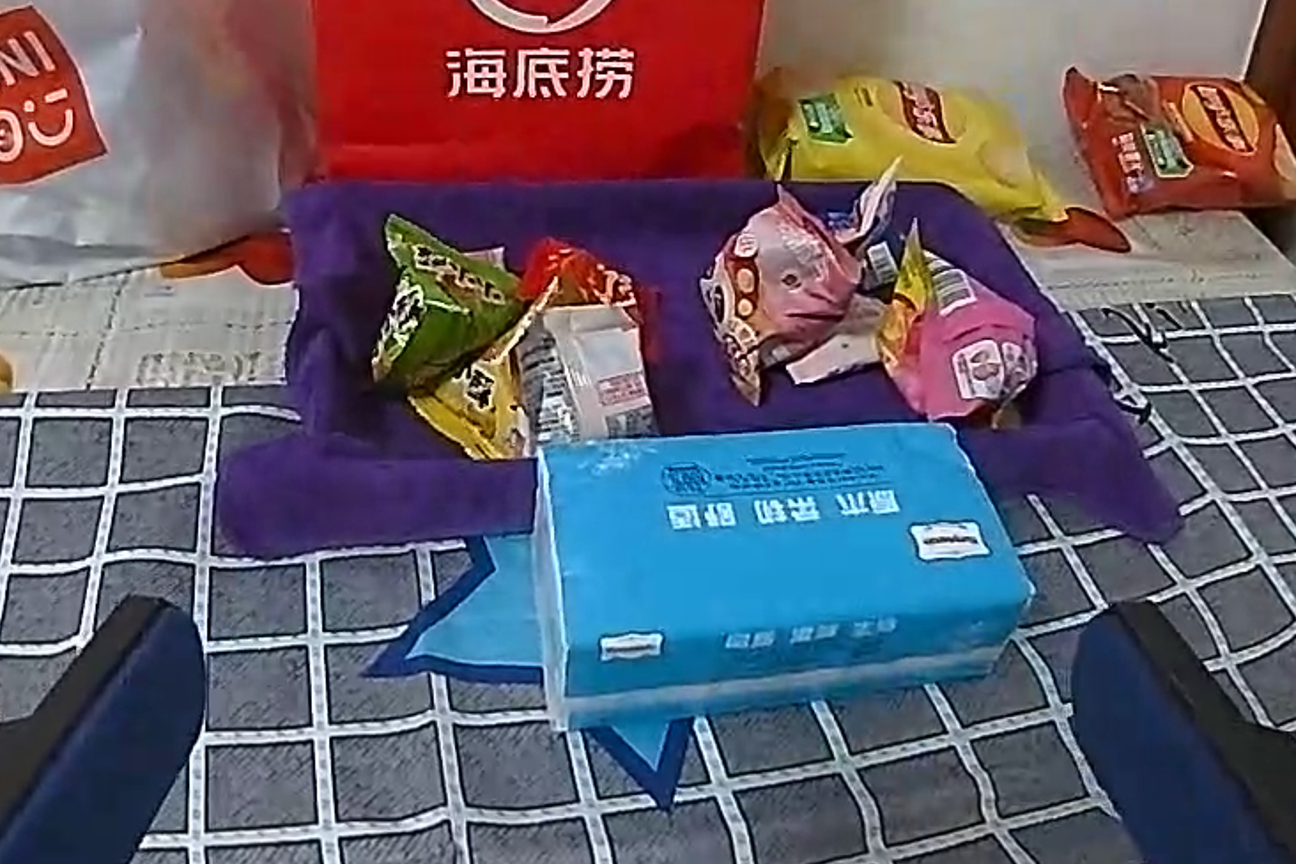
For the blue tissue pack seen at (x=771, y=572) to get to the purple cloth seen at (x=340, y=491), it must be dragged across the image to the left.
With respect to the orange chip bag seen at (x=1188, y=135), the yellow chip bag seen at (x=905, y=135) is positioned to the left in the frame.
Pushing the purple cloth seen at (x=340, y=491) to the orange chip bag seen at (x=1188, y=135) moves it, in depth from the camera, farther
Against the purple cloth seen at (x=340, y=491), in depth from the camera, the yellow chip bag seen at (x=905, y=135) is farther.
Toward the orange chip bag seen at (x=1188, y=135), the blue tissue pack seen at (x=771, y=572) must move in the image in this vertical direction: up.
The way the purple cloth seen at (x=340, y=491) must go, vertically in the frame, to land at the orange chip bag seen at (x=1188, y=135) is up.
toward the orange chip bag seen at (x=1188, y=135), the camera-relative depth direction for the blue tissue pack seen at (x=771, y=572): farther
